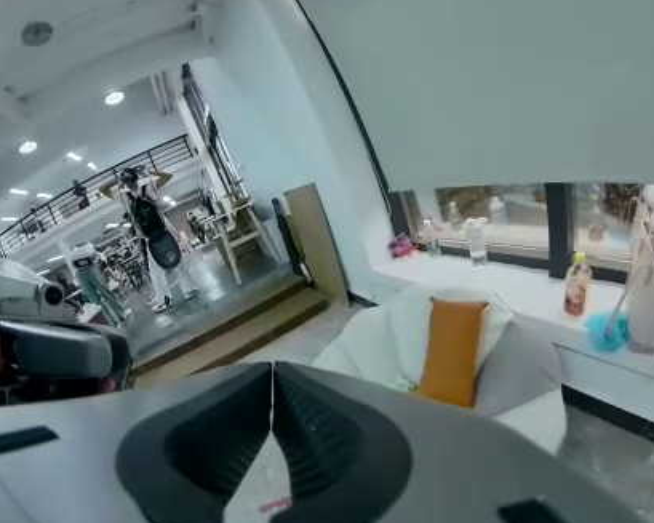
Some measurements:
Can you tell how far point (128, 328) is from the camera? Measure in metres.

approx. 2.34m

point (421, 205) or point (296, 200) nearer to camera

point (421, 205)

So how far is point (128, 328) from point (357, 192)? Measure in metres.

approx. 3.07m

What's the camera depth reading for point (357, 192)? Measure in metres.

approx. 1.45m

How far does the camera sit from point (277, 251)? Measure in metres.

approx. 2.70m

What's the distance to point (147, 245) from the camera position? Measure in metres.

approx. 2.24m

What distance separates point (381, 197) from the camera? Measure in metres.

approx. 1.53m

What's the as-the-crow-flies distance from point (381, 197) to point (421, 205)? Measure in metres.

approx. 0.33m

